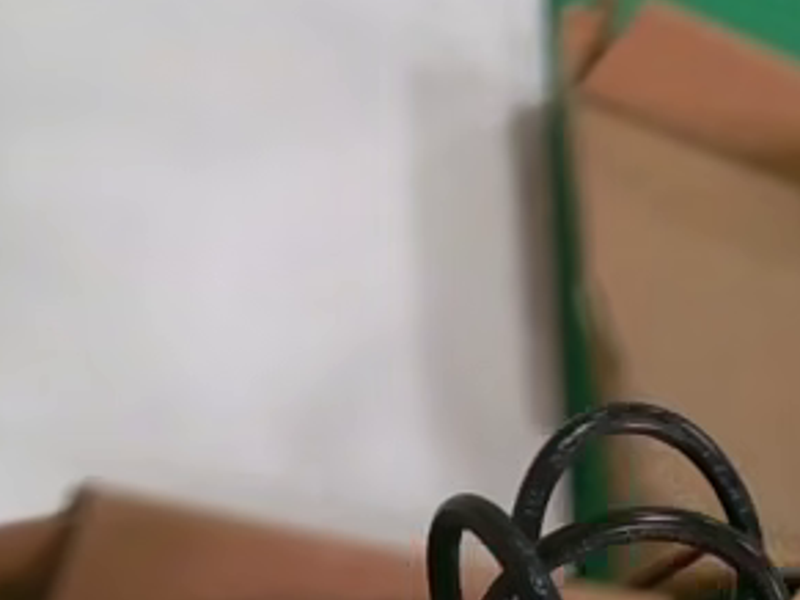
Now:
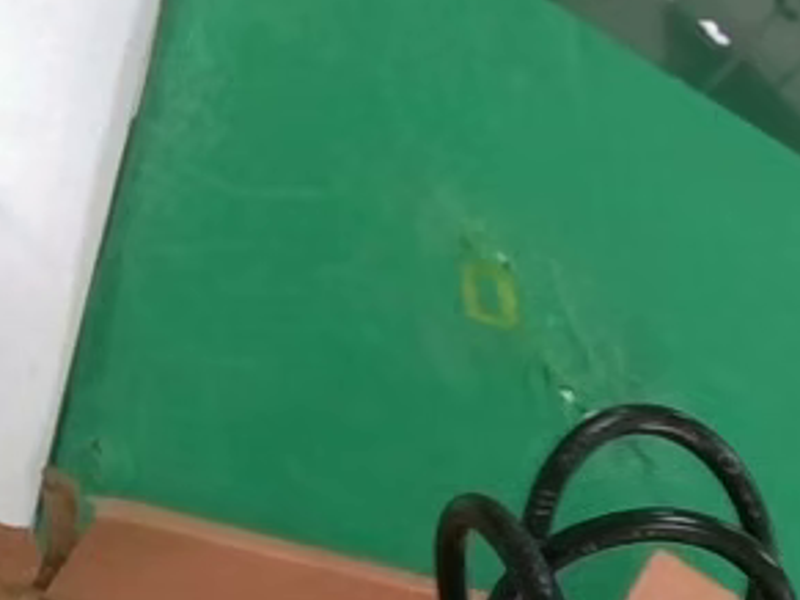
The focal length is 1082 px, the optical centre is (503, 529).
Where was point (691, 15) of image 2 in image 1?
out of view
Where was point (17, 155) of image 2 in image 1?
out of view
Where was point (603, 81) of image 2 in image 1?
out of view
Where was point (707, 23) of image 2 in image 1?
out of view
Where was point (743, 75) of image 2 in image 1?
out of view
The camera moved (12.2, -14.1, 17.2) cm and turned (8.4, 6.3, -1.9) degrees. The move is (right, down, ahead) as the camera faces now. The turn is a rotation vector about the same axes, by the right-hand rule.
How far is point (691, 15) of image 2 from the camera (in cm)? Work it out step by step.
Same point in image 1: out of view, so can't triangulate
Estimated depth ≈ 306.2 cm
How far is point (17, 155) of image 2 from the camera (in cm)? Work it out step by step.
Same point in image 1: out of view, so can't triangulate
Estimated depth ≈ 40.6 cm
